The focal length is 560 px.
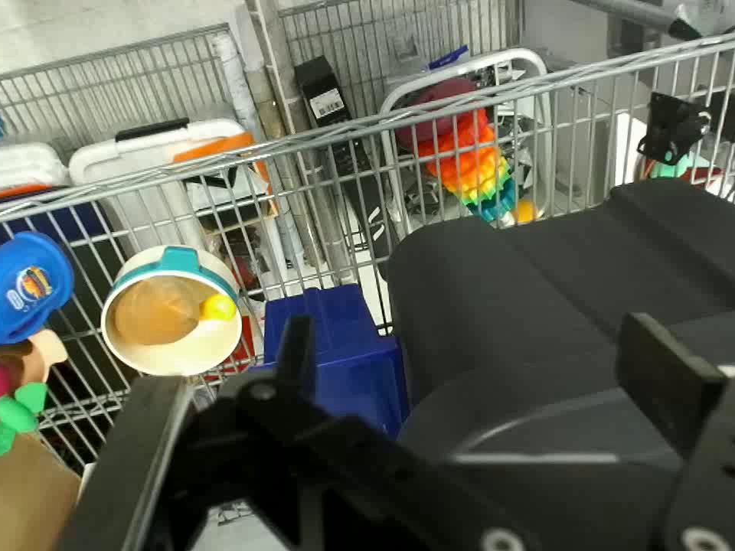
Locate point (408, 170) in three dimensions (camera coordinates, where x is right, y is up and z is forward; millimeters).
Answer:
(78, 200, 1067)

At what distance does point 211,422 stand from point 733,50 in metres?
0.637

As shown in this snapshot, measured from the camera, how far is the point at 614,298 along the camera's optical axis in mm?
442

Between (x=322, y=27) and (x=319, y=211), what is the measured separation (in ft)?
1.159

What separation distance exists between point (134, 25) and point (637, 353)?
1.171 meters

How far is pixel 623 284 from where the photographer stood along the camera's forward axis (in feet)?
1.500

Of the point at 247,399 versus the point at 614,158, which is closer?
the point at 247,399

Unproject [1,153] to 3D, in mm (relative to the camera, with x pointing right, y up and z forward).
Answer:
(-580, 193, 892)

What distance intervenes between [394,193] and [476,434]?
29.79 inches

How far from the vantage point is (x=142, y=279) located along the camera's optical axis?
1.600 ft

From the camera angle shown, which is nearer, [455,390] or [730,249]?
[455,390]

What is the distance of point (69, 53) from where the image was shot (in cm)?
108.3

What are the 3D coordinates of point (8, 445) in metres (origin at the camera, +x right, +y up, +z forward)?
(-0.338, -0.160, 0.531)

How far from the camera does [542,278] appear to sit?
18.40 inches

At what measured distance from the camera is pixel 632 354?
0.504 feet

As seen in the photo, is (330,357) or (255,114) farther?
(255,114)

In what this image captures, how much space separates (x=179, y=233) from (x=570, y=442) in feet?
2.470

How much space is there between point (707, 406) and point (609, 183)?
0.850m

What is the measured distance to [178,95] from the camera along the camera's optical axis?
43.18 inches

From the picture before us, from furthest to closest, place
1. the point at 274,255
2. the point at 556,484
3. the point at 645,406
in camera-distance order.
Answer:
the point at 274,255 → the point at 645,406 → the point at 556,484

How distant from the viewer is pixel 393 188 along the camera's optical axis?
1.035 metres

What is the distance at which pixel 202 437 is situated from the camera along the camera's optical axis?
109mm

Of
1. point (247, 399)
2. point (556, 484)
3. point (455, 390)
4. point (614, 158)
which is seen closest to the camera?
point (556, 484)
